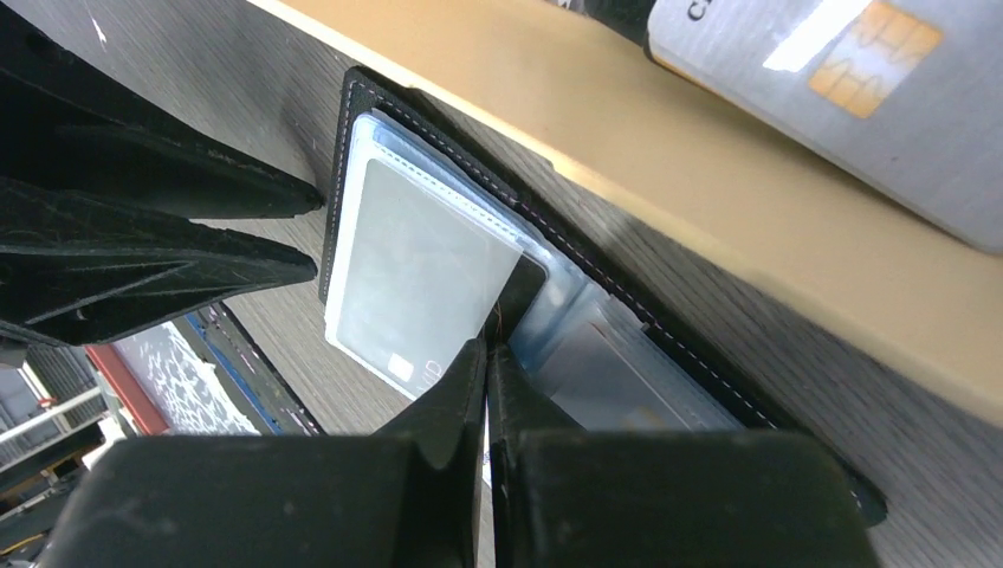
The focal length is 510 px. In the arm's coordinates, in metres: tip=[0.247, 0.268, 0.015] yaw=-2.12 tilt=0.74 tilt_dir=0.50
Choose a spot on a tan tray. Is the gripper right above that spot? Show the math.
Tan tray: pixel (524, 64)
Where the gripper would land: (499, 341)
Error right in the image ≈ 0.029 m
Error up in the image ≈ 0.081 m
Image right, in the arm's axes = (cos(yaw), sin(yaw)) = (cos(-2.12), sin(-2.12)) = (-0.522, -0.853)
Image up, in the arm's axes = (-sin(yaw), cos(yaw)) = (0.853, -0.522)
Move = error right · image right + error up · image up = 0.029 · (-0.522, -0.853) + 0.081 · (0.853, -0.522) = (0.054, -0.067) m
Target = tip + move = (0.247, 0.268) + (0.054, -0.067) = (0.301, 0.201) m
Distance to move = √(0.054² + (-0.067)²) = 0.086 m
Lined up (within 0.02 m)? 0.086 ≥ 0.02, so no
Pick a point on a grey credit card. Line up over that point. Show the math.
Grey credit card: pixel (868, 76)
Where the gripper would land: (499, 341)
Error right in the image ≈ 0.071 m
Error up in the image ≈ 0.082 m
Image right, in the arm's axes = (cos(yaw), sin(yaw)) = (cos(-2.12), sin(-2.12)) = (-0.522, -0.853)
Image up, in the arm's axes = (-sin(yaw), cos(yaw)) = (0.853, -0.522)
Move = error right · image right + error up · image up = 0.071 · (-0.522, -0.853) + 0.082 · (0.853, -0.522) = (0.033, -0.103) m
Target = tip + move = (0.247, 0.268) + (0.033, -0.103) = (0.280, 0.165) m
Distance to move = √(0.033² + (-0.103)²) = 0.108 m
Lined up before the move (within 0.02 m)? 0.108 ≥ 0.02, so no
